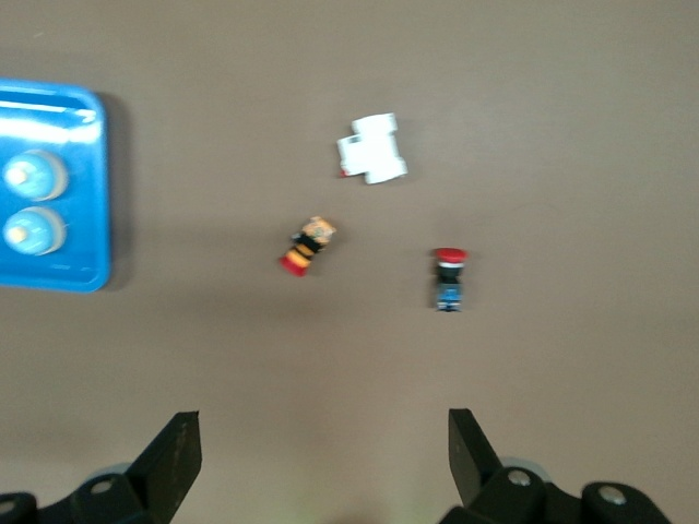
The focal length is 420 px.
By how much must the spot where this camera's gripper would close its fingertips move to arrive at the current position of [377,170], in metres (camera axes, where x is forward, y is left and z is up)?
(0.344, -0.041, 0.171)

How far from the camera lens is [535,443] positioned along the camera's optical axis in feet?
2.004

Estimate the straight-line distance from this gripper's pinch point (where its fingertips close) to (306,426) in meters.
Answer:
0.498

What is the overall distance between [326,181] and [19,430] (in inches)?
24.27

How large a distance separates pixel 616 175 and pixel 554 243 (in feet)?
0.367

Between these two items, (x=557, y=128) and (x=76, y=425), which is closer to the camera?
(x=557, y=128)

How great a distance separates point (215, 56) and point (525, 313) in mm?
523

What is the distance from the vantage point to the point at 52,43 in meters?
0.530

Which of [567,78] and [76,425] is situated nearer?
[567,78]

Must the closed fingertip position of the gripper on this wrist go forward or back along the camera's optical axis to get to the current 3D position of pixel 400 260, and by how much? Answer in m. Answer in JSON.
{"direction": "forward", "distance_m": 0.401}

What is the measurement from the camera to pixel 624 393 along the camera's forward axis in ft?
1.925

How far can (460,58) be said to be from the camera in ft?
1.668

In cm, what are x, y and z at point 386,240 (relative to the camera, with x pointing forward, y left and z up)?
(56.0, -4.5, 3.0)

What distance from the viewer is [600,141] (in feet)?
1.704

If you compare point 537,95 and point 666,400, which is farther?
point 666,400

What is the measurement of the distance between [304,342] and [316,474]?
216 mm

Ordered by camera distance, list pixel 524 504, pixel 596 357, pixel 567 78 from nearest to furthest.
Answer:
pixel 524 504 < pixel 567 78 < pixel 596 357

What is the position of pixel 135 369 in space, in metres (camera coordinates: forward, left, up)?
(0.620, 0.319, -0.156)

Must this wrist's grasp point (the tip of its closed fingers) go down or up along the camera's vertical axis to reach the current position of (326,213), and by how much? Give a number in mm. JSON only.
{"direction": "up", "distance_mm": 126}

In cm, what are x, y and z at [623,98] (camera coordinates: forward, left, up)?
(50.8, -32.9, 20.0)

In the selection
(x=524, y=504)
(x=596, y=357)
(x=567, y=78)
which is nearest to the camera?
(x=524, y=504)

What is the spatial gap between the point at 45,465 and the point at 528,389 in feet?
2.465

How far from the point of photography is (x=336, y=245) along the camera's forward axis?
56.5cm

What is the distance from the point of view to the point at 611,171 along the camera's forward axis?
52.6cm

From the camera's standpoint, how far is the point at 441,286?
21.06 inches

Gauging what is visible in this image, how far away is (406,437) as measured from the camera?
0.620 m

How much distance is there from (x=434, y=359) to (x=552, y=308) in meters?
0.173
